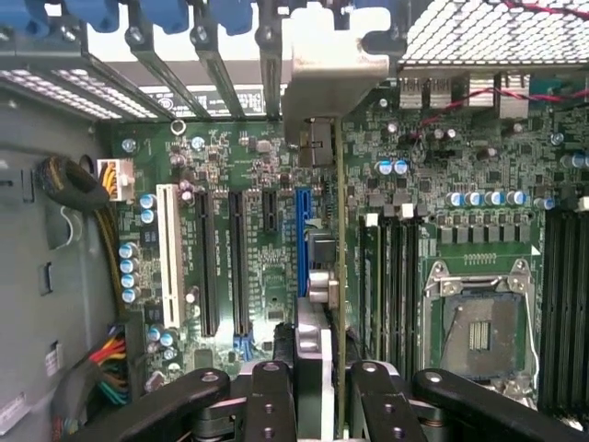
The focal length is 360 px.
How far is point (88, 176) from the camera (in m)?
0.188
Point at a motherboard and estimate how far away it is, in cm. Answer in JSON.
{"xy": [267, 230], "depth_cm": 22.0}
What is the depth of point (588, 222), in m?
0.232
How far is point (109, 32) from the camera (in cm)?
10.9
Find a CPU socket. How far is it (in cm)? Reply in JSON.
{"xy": [479, 321], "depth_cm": 23.8}
